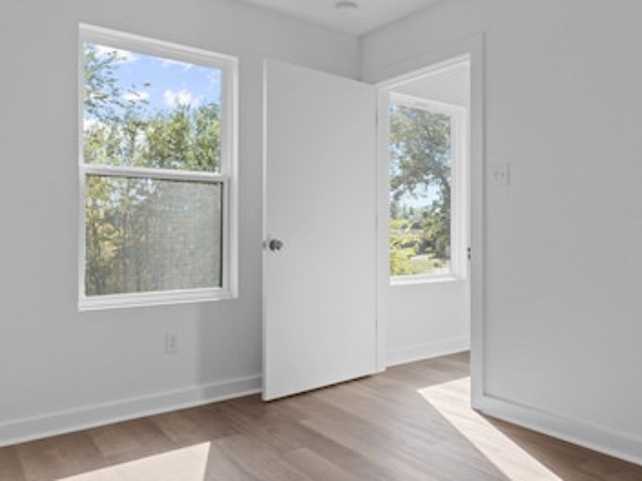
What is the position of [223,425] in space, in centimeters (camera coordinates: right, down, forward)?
(-52, 100, 309)

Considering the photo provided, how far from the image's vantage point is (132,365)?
3274 millimetres

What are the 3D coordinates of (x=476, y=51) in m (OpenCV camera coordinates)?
(0.91, -1.09, 3.22)

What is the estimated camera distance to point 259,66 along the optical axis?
148 inches

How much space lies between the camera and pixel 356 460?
255cm

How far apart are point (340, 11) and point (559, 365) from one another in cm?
259

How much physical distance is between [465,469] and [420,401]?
0.98m

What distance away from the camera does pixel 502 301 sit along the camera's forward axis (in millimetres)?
3082

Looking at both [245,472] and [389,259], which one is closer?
[245,472]

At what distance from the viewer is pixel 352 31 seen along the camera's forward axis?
4140 mm

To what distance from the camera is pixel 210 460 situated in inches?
103

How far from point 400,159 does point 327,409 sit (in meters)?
2.25

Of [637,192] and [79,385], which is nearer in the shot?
[637,192]

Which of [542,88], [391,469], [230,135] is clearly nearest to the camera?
[391,469]

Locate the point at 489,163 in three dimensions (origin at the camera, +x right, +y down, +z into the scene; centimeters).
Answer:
(97, -44, 315)

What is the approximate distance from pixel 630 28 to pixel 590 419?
1.87 meters

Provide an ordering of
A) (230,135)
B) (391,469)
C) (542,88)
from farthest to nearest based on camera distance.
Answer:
(230,135)
(542,88)
(391,469)

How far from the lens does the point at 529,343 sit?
294 centimetres

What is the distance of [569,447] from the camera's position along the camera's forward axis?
2.63 m

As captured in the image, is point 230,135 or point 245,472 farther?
point 230,135

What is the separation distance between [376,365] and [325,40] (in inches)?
92.7

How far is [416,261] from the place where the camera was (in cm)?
477

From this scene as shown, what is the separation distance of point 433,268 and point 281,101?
7.03 feet
